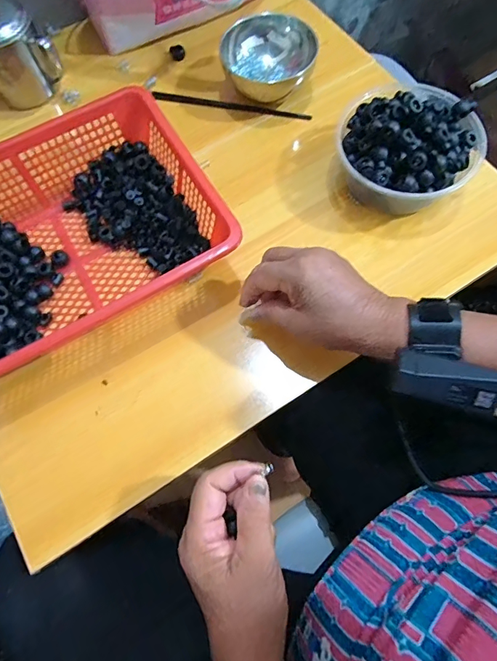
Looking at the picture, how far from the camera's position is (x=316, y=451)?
1.386 ft

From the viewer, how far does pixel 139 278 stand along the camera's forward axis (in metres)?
0.434

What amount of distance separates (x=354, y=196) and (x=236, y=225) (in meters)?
0.163

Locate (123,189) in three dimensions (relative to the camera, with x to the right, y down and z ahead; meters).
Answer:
(-0.133, -0.150, 0.440)

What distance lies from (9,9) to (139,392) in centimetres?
45.1

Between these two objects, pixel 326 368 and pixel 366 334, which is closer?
pixel 366 334

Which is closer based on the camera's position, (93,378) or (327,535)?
(93,378)

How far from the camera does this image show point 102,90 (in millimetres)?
537

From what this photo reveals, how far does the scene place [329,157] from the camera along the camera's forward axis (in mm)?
466

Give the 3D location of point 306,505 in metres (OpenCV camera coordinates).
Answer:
(0.064, 0.195, 0.465)

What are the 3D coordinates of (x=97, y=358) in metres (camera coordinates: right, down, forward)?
(-0.147, 0.028, 0.406)

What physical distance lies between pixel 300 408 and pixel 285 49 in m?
0.409

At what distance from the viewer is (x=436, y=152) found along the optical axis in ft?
1.304

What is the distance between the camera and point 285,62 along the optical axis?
0.490 metres

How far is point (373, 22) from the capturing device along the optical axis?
86.4 centimetres

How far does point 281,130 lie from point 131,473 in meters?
0.417

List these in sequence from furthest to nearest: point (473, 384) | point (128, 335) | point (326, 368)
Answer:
point (128, 335) > point (326, 368) > point (473, 384)

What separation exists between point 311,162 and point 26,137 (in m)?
0.300

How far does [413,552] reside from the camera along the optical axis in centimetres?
28.5

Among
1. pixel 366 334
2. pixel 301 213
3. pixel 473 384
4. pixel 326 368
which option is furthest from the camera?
pixel 301 213

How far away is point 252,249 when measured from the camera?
458 millimetres

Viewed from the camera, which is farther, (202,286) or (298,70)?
(298,70)

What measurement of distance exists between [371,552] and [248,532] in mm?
102
